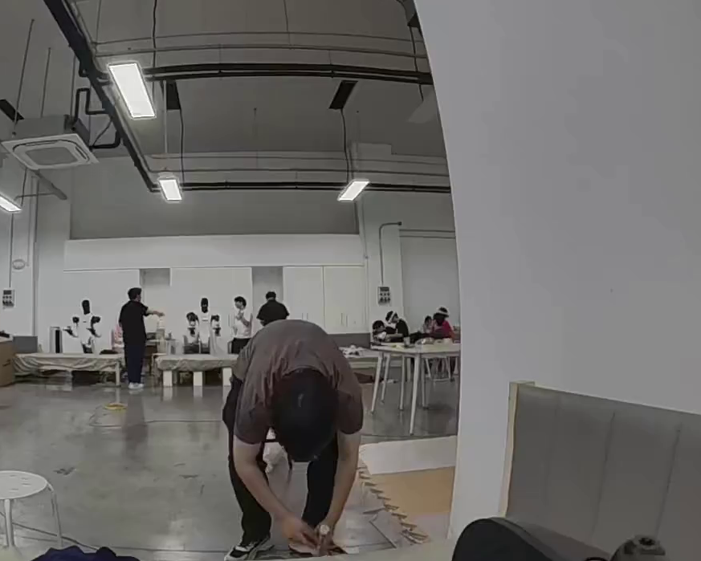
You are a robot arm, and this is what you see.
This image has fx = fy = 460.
What distance is the spot at pixel (0, 233) from the camera at?
Answer: 757 centimetres
Next, the distance between the spot at pixel (217, 442) and the spot at pixel (77, 485).
Answer: 151 centimetres
What distance separates the spot at pixel (108, 492) from the spot at pixel (243, 5)?
Answer: 608 centimetres
Figure out whether the spot at pixel (29, 38) or the spot at pixel (217, 442) is nearer the camera.
Answer: the spot at pixel (217, 442)
